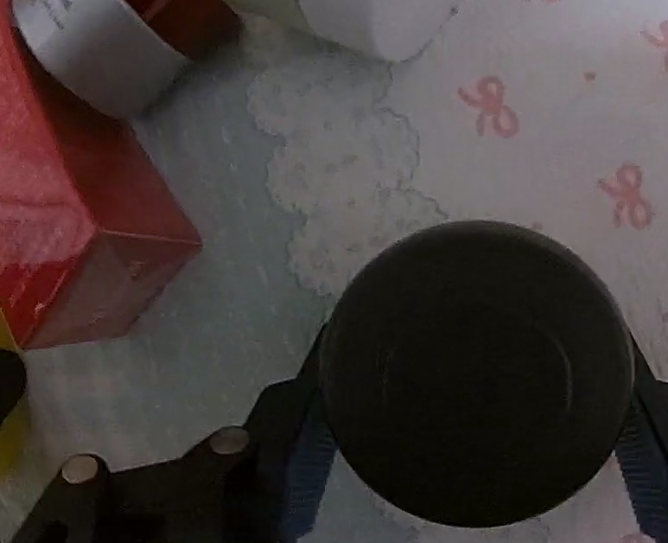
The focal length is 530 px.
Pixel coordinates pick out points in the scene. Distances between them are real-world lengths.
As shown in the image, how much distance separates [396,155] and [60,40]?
0.082 metres

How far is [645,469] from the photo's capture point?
0.074 meters

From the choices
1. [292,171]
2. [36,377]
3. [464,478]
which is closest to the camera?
[464,478]

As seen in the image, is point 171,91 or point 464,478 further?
point 171,91

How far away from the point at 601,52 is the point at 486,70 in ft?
0.092

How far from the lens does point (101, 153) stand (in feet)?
0.373

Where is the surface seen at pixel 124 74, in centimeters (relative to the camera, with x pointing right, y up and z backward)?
(-5.2, 4.3, -11.3)

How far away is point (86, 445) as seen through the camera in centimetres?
14.5

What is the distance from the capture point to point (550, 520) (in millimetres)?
111

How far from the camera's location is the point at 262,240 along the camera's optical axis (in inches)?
4.93

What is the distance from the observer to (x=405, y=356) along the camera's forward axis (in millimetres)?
87

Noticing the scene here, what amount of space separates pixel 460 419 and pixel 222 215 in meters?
0.076

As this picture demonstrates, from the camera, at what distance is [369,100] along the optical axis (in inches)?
4.65

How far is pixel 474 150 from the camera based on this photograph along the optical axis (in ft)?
0.368

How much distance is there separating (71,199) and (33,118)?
0.022 meters

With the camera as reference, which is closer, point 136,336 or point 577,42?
point 577,42

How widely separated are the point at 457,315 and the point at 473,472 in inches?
1.06

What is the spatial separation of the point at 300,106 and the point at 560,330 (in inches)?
3.10

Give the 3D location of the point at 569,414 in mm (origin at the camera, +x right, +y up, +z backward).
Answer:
(37, -25, -79)

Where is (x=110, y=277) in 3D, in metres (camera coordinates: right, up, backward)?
(-0.050, -0.003, -0.109)

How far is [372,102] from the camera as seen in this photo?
11.8 centimetres

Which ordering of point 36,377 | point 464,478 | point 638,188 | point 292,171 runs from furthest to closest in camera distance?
1. point 36,377
2. point 292,171
3. point 638,188
4. point 464,478

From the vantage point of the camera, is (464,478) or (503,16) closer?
(464,478)
